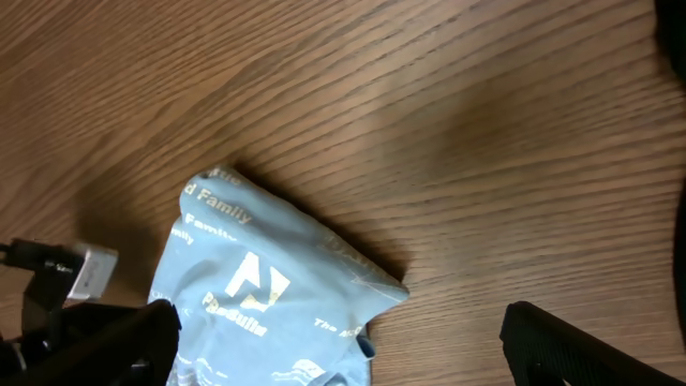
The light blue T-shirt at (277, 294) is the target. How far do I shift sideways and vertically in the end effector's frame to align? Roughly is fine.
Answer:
5 cm to the left and 10 cm down
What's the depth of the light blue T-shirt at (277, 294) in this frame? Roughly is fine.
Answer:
roughly 25 cm
